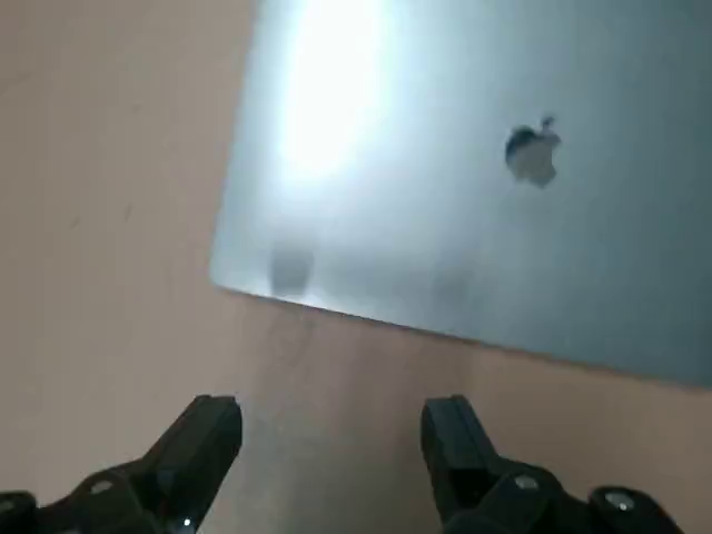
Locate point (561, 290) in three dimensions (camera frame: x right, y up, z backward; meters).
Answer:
(0.117, -0.011, -0.249)

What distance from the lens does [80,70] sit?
23.1cm

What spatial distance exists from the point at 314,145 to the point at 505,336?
0.157 m

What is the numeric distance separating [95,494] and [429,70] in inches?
9.23

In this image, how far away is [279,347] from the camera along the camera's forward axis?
0.831 ft

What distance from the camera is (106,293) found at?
9.67 inches

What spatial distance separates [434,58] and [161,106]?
152 mm

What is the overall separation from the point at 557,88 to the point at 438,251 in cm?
11.3

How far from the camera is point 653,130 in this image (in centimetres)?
24.2

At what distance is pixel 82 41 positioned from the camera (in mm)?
230

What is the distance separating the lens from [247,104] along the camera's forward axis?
234 mm

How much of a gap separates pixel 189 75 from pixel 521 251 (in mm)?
209

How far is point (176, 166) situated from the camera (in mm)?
239

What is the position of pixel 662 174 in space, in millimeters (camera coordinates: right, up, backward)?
(173, 56, -243)

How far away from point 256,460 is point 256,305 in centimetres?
9.6

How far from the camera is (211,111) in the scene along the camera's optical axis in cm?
23.6

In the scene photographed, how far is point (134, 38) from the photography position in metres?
0.230

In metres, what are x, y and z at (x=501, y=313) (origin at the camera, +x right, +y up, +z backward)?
(0.083, -0.024, -0.252)
